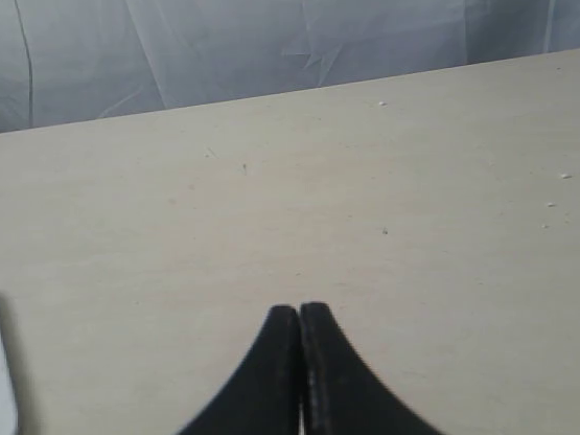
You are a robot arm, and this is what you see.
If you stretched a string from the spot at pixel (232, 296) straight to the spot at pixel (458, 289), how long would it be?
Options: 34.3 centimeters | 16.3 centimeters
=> 16.3 centimeters
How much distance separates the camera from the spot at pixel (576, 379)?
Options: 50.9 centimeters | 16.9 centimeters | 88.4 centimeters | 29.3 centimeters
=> 29.3 centimeters
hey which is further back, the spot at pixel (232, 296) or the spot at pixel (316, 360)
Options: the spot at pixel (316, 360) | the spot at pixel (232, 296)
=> the spot at pixel (232, 296)
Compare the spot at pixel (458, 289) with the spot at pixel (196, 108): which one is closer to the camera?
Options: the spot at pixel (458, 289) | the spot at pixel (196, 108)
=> the spot at pixel (458, 289)
